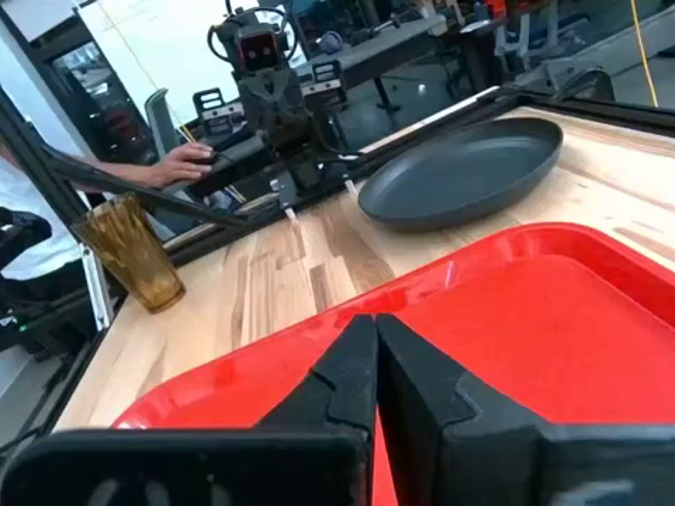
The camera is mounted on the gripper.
Prompt: What is the depth value of the surface at (x=556, y=48)? I need it in inches. Answer in JSON.
Response: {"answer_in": 122.9}

Prompt: ok so the surface at (x=387, y=259) and the surface at (x=634, y=338), which one is further away from the camera in this shot
Answer in JSON.
Response: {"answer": "surface at (x=387, y=259)"}

Prompt: Tell me the distance from the camera to the surface at (x=603, y=419). I need it in inches. Answer in JSON.
Response: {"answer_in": 9.9}

Prompt: How much distance separates the camera from the surface at (x=325, y=224)? I need it in inches. Answer in JSON.
Response: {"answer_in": 26.2}

Prompt: Let me know the depth of the surface at (x=158, y=329). I need it in inches. Answer in JSON.
Response: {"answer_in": 23.3}

Prompt: How distant is the surface at (x=158, y=329) from the surface at (x=557, y=405)? I need it in inches. Answer in JSON.
Response: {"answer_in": 19.1}

